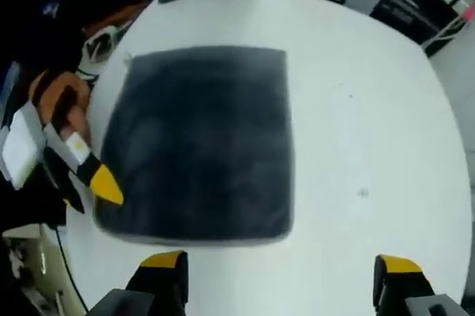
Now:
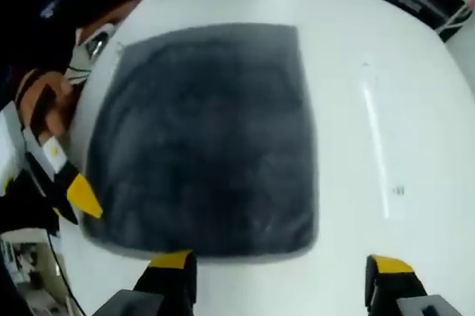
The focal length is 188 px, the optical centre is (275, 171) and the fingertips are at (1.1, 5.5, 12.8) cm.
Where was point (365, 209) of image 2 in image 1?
[335, 207]
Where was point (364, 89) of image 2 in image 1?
[340, 106]
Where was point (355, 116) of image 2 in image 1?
[330, 130]
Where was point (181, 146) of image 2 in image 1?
[183, 150]
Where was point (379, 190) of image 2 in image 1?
[350, 191]
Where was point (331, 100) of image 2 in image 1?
[309, 116]
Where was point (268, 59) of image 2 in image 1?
[258, 79]
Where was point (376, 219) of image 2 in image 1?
[346, 216]
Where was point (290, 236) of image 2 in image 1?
[270, 225]
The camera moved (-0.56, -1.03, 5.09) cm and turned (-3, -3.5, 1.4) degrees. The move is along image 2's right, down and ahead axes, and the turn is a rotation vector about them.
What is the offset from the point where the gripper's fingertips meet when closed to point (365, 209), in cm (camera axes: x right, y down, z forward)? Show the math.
Match in image 1: (335, 207)
Lens distortion: too large to triangulate
Depth by eye: about 21.7 cm
Right of the camera: about 11.5 cm
Down from the camera: about 4.9 cm
From the fingertips = (right, down, depth) - fingertips = (11.5, 4.9, 21.7) - (1.1, 5.5, 12.8) = (10.4, -0.6, 8.9) cm
Between the fingers? no
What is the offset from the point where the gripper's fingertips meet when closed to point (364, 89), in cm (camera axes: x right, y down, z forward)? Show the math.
Match in image 1: (340, 106)
Lens distortion: too large to triangulate
Depth by eye: about 25.5 cm
Right of the camera: about 14.3 cm
Down from the camera: about -13.2 cm
From the fingertips = (right, down, depth) - fingertips = (14.3, -13.2, 25.5) - (1.1, 5.5, 12.8) = (13.2, -18.7, 12.7) cm
Between the fingers? no
